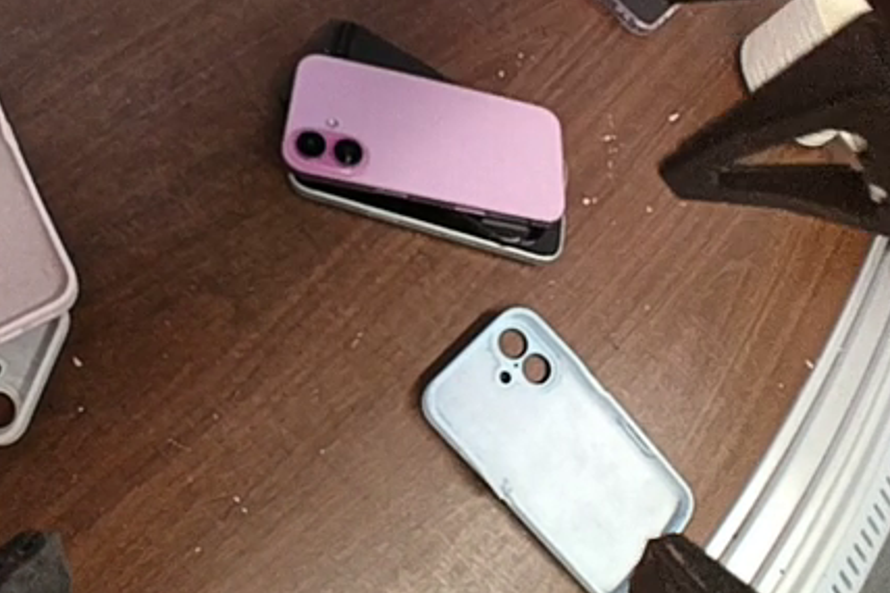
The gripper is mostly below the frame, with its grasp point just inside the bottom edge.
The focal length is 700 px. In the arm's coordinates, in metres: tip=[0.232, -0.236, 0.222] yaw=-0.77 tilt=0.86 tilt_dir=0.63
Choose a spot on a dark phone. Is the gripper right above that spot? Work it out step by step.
Dark phone: pixel (342, 38)
Going straight down, the gripper lands at: (260, 538)
Error right in the picture ≈ 0.032 m
Error up in the picture ≈ 0.255 m
Picture right, in the arm's axes = (cos(yaw), sin(yaw)) = (cos(-0.77), sin(-0.77)) = (0.718, -0.696)
Picture up, in the arm's axes = (-sin(yaw), cos(yaw)) = (0.696, 0.718)
Move = error right × picture right + error up × picture up = 0.032 × (0.718, -0.696) + 0.255 × (0.696, 0.718) = (0.200, 0.161) m
New position = tip + move = (0.232, -0.236) + (0.200, 0.161) = (0.432, -0.075) m
Length of the move = √(0.200² + 0.161²) = 0.257 m
Lined up (within 0.02 m)? 0.257 ≥ 0.02, so no
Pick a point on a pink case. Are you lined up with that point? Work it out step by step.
Pink case: pixel (477, 152)
Going straight down, the gripper lands at: (260, 538)
Error right in the picture ≈ 0.099 m
Error up in the picture ≈ 0.184 m
Picture right, in the arm's axes = (cos(yaw), sin(yaw)) = (cos(-0.77), sin(-0.77)) = (0.718, -0.696)
Picture up, in the arm's axes = (-sin(yaw), cos(yaw)) = (0.696, 0.718)
Move = error right × picture right + error up × picture up = 0.099 × (0.718, -0.696) + 0.184 × (0.696, 0.718) = (0.199, 0.063) m
New position = tip + move = (0.232, -0.236) + (0.199, 0.063) = (0.431, -0.173) m
Length of the move = √(0.199² + 0.063²) = 0.209 m
Lined up (within 0.02 m)? 0.209 ≥ 0.02, so no
